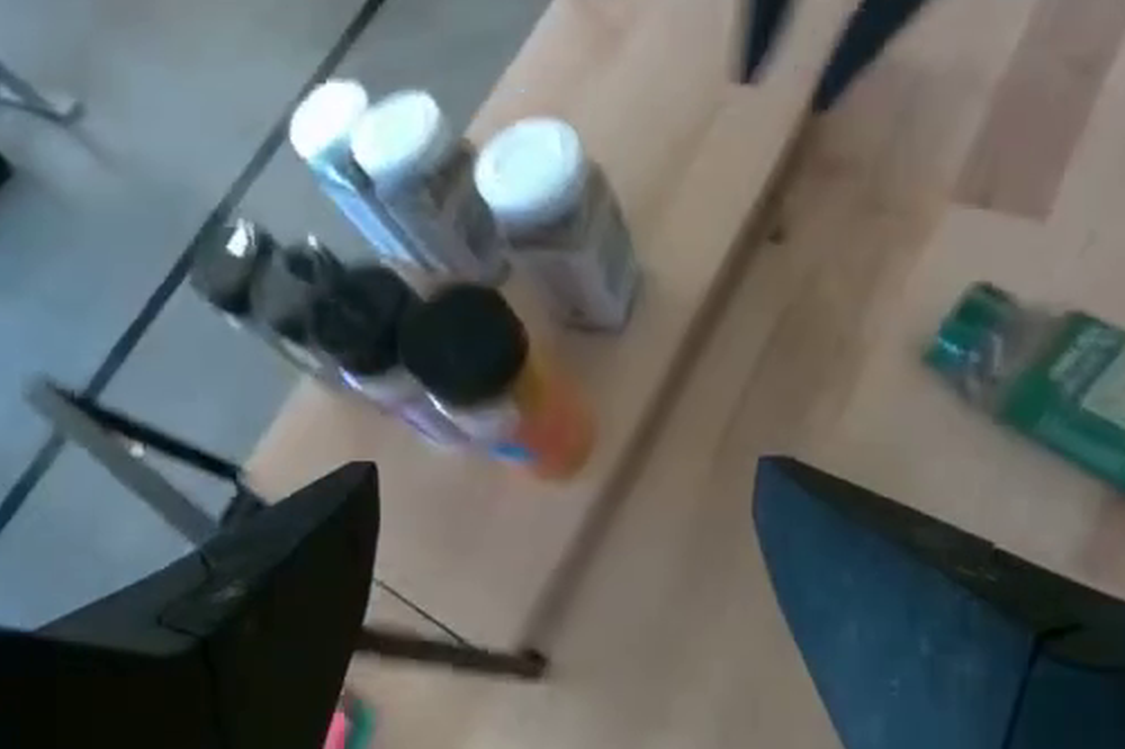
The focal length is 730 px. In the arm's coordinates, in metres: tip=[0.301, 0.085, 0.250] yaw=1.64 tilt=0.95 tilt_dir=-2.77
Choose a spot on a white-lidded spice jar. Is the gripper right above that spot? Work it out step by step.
White-lidded spice jar: pixel (545, 192)
Going straight down, the gripper lands at: (747, 697)
Error right in the image ≈ -0.030 m
Error up in the image ≈ 0.159 m
Image right, in the arm's axes = (cos(yaw), sin(yaw)) = (cos(1.64), sin(1.64)) = (-0.069, 0.998)
Image up, in the arm's axes = (-sin(yaw), cos(yaw)) = (-0.998, -0.069)
Move = error right × image right + error up × image up = -0.030 × (-0.069, 0.998) + 0.159 × (-0.998, -0.069) = (-0.157, -0.041) m
Target = tip + move = (0.301, 0.085) + (-0.157, -0.041) = (0.144, 0.044) m
Distance to move = √((-0.157)² + (-0.041)²) = 0.162 m
Lined up (within 0.02 m)? 0.162 ≥ 0.02, so no
